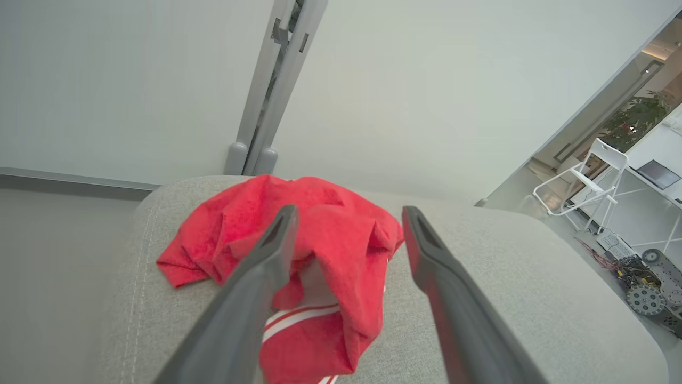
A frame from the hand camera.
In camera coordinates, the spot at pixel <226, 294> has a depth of 6.9 cm.
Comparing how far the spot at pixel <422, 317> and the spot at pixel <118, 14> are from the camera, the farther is the spot at pixel <118, 14>.
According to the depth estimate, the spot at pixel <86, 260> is 47.5 cm from the camera.
